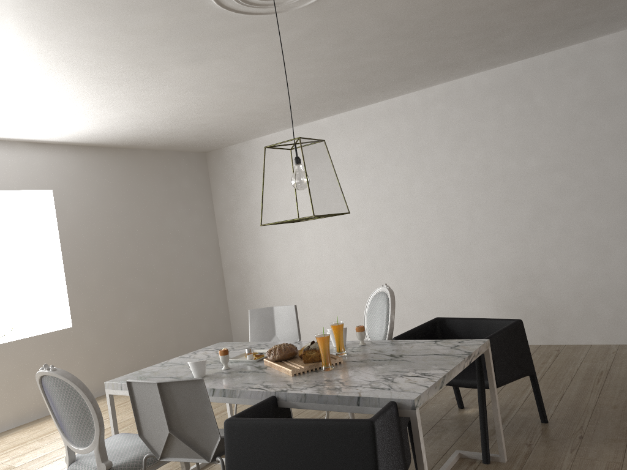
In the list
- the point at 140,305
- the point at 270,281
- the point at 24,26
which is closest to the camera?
the point at 24,26

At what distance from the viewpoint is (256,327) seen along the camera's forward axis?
149 inches

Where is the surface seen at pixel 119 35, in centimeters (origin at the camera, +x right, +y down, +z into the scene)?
(-101, -105, 284)

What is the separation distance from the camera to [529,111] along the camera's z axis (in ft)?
14.7

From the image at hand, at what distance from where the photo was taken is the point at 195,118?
482 centimetres

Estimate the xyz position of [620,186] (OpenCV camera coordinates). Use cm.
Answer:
(235, -37, 416)

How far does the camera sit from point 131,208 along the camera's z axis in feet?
18.4

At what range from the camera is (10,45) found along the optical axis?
277 cm

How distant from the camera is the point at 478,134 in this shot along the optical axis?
15.5 feet

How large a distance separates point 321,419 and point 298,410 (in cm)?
211

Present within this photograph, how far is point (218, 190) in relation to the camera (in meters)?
6.52

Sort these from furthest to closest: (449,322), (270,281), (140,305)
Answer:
(270,281) > (140,305) > (449,322)

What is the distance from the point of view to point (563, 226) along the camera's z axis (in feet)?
14.4

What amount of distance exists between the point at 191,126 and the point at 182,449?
362 cm

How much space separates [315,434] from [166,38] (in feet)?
7.42

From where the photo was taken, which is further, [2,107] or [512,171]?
[512,171]

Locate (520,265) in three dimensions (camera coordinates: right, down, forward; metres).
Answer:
(1.76, 0.26, 4.62)

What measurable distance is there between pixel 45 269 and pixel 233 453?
406cm

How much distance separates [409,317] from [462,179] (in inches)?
55.6

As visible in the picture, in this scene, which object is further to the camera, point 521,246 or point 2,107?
point 521,246

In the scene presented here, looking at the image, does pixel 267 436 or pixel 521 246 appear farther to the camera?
pixel 521 246

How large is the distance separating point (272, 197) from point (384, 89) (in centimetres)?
189

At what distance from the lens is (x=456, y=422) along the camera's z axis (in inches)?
123
